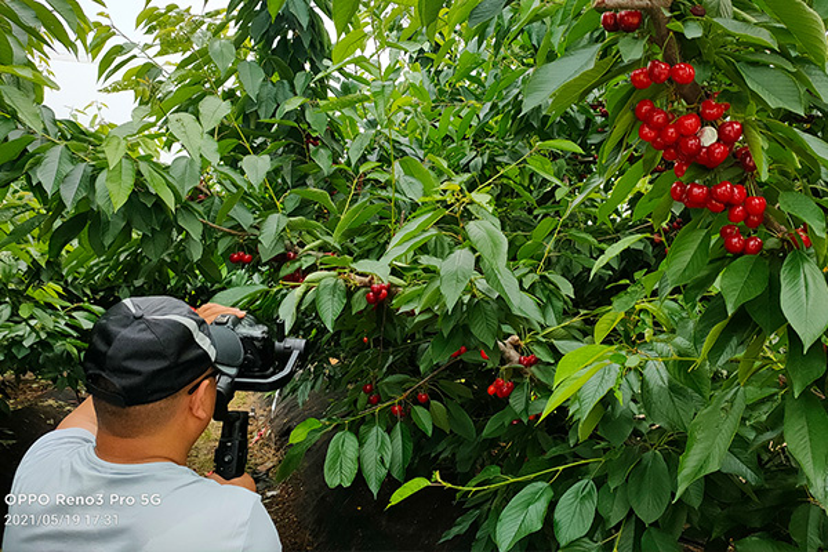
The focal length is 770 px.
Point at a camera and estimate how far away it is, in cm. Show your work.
Position in the image: (250, 376)
Edges: (221, 476), (276, 320)
Apparent size = sqrt((276 - 221)^2 + (476 - 320)^2) = 165 px
Actual size ≈ 27.9 cm
Depth = focal length * actual size / apparent size = 770 * 27.9 / 165 = 130.2 cm
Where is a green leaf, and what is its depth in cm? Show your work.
Position in the image: (711, 436)
Edges: (675, 498), (738, 387)
Apparent size = sqrt((738 - 675)^2 + (498 - 387)^2) = 128 px
Actual size ≈ 15.2 cm
Depth = focal length * actual size / apparent size = 770 * 15.2 / 128 = 91.4 cm
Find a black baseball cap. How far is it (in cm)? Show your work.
Position in the image: (155, 351)
Edges: (83, 362), (238, 337)
Apparent size = sqrt((238 - 83)^2 + (362 - 337)^2) = 157 px
Actual size ≈ 21.0 cm
Depth = focal length * actual size / apparent size = 770 * 21.0 / 157 = 103.0 cm
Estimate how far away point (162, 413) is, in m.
1.035
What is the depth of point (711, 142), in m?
0.856
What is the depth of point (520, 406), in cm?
136.5
